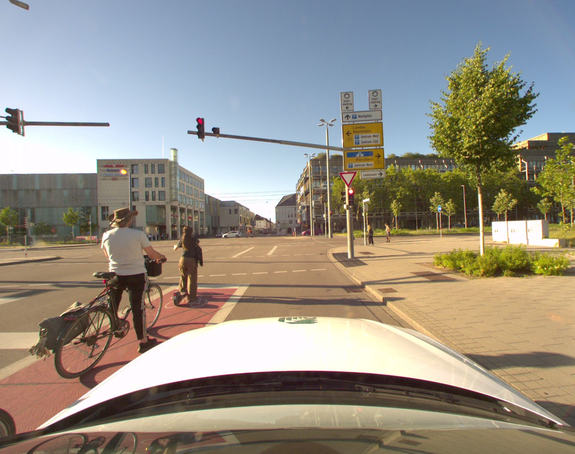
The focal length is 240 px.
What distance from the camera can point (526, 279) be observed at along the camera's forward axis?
537 centimetres

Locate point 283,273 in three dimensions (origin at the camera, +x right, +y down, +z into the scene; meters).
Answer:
(-0.10, 1.53, 7.95)

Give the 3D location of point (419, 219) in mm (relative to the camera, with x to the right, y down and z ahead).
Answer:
(39423, -2272, 69165)

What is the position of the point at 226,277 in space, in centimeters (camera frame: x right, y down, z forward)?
(-188, 156, 747)

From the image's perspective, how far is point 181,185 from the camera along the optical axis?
7018cm

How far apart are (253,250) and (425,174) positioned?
54.8 m

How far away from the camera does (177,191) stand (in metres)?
63.8

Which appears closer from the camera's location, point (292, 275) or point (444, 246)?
point (292, 275)

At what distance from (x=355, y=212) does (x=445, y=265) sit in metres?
56.0

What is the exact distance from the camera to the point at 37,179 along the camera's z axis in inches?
2409

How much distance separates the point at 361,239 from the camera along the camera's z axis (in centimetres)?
2505

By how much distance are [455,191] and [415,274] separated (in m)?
63.1

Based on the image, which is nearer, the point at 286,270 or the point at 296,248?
the point at 286,270

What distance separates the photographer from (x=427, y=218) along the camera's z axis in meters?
62.2

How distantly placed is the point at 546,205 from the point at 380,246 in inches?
2024

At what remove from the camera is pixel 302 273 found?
7753mm

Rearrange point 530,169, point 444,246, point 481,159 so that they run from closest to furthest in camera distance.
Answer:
point 481,159, point 444,246, point 530,169

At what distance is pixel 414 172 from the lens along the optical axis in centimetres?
5356

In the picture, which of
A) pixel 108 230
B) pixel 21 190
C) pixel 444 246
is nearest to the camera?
pixel 108 230

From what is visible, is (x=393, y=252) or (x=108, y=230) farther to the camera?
(x=393, y=252)

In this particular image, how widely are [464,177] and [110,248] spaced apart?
9.16 metres

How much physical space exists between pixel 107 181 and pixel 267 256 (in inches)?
2671

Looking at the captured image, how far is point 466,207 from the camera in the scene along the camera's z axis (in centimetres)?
6893
